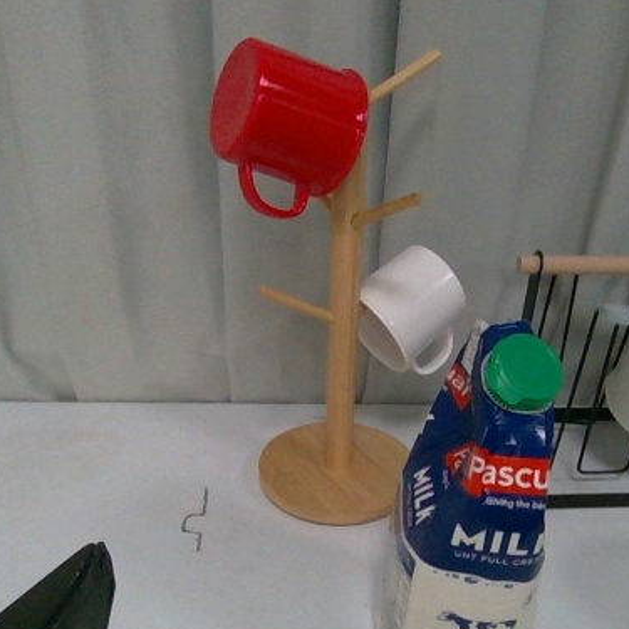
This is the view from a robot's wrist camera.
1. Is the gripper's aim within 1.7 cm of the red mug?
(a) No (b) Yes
(a)
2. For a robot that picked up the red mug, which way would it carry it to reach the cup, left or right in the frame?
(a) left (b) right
(b)
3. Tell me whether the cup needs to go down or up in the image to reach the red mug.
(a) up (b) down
(a)
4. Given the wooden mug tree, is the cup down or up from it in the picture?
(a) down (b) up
(b)
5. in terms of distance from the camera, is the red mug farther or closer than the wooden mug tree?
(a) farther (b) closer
(b)
